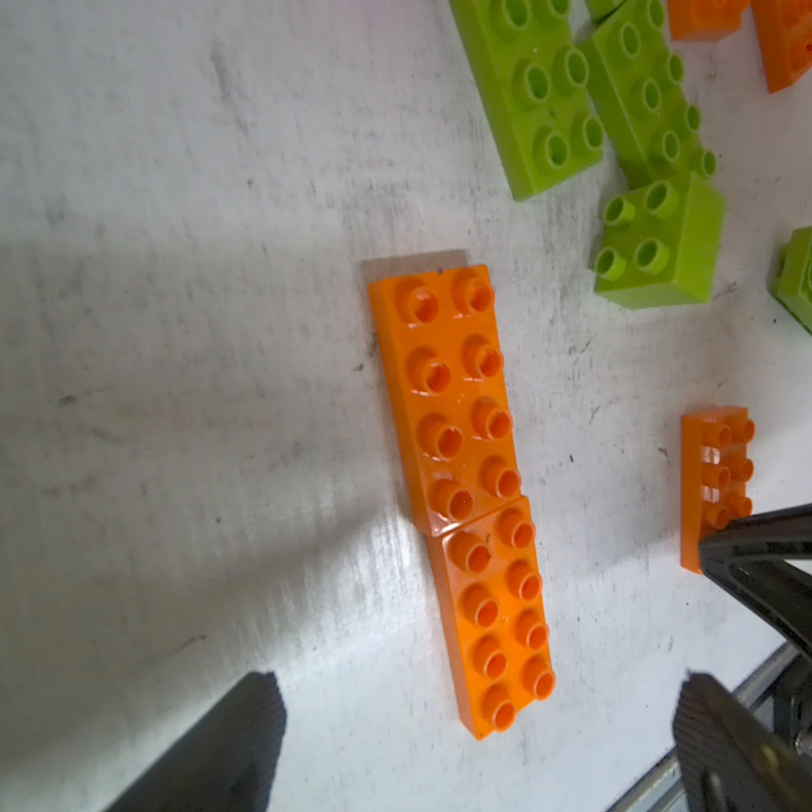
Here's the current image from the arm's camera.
<question>If I put my fingers on the left side of the green cube at x=807, y=255, from the camera's view, are they between the green cube at x=807, y=255 and the lime green studded plastic brick at x=529, y=64?</question>
<answer>yes</answer>
<question>After a 180-degree roll of the camera about its lens axis, is the green cube at x=807, y=255 pictured to the left or right of the lime green studded plastic brick at x=529, y=64?</question>
<answer>left</answer>
